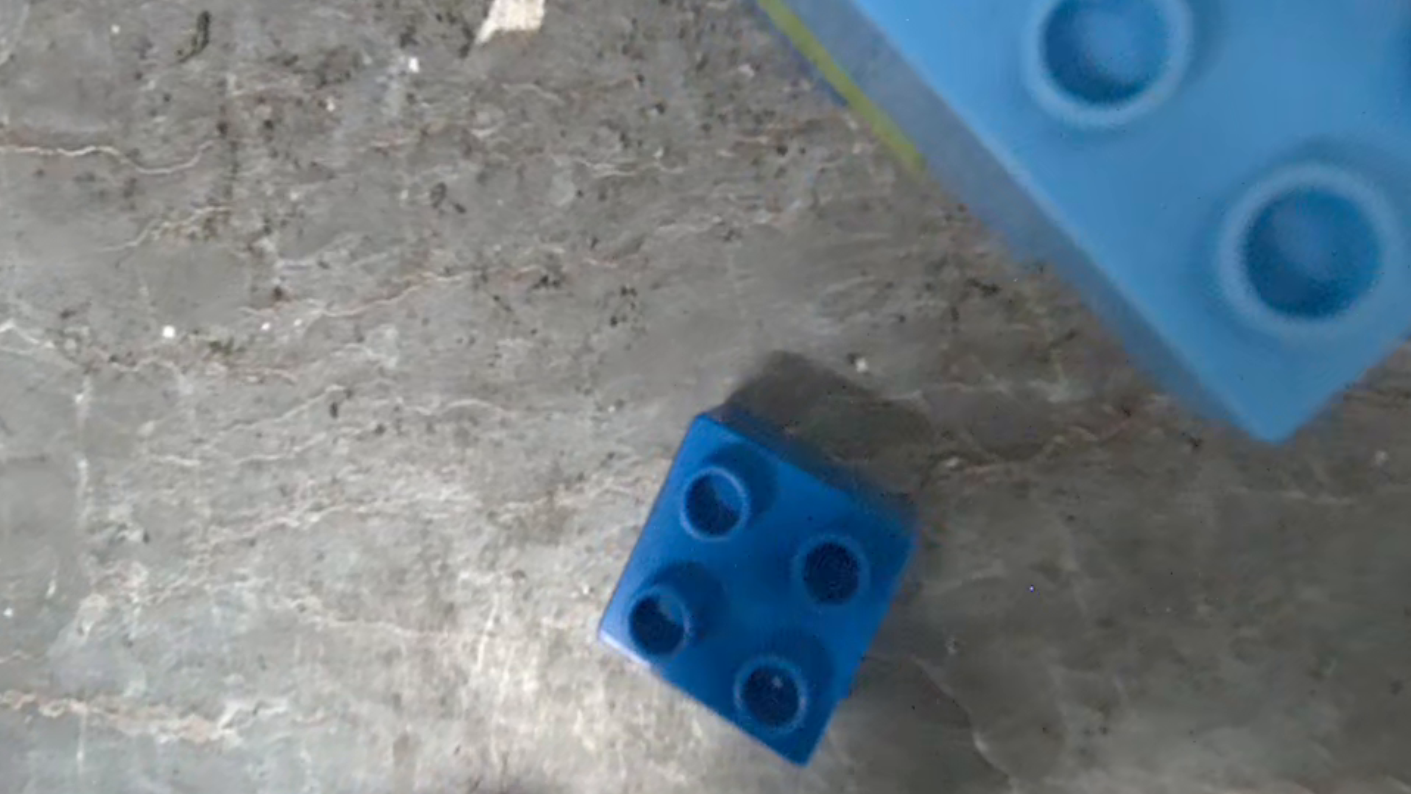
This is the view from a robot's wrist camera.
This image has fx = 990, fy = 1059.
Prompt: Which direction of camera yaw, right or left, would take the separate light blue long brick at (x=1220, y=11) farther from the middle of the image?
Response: left

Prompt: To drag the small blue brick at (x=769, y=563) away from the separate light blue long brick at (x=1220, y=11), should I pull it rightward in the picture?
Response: no

